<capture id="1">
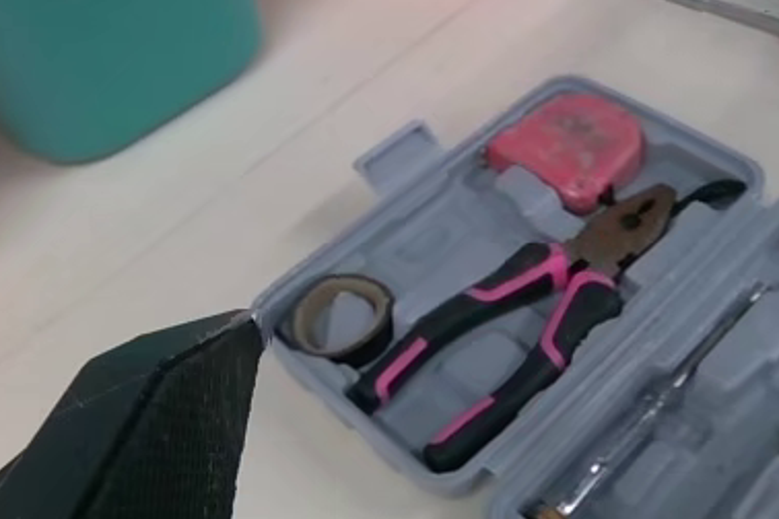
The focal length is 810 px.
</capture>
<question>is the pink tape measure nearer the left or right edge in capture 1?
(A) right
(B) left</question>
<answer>A</answer>
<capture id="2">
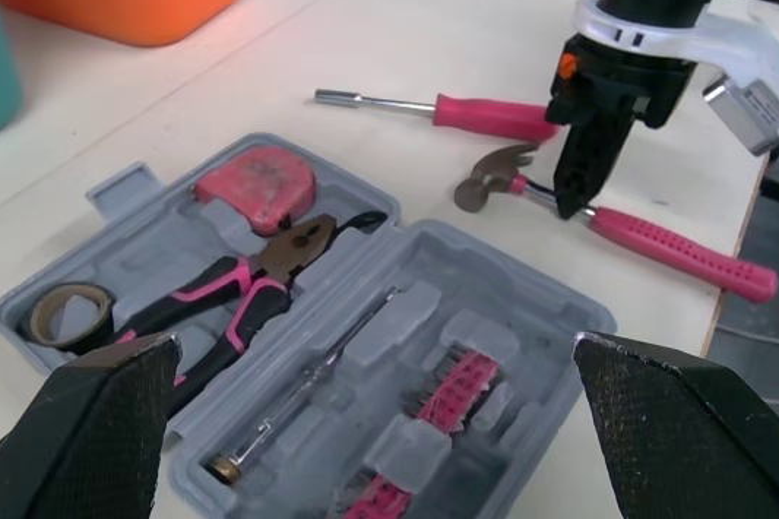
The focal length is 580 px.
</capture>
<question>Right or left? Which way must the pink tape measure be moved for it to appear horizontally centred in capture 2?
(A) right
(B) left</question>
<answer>A</answer>
